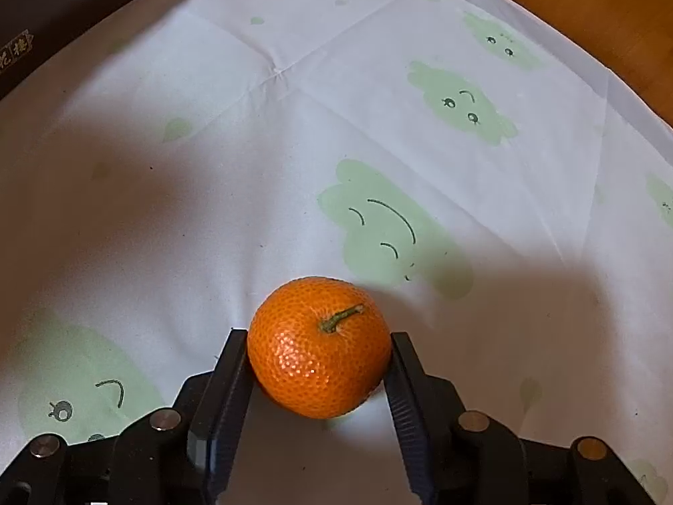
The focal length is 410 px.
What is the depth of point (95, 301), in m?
0.12
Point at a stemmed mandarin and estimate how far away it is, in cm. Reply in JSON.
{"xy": [321, 358], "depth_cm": 9.6}
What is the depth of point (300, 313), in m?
0.10
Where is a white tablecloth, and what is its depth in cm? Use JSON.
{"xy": [261, 45], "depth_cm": 19.0}
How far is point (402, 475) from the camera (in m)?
0.12
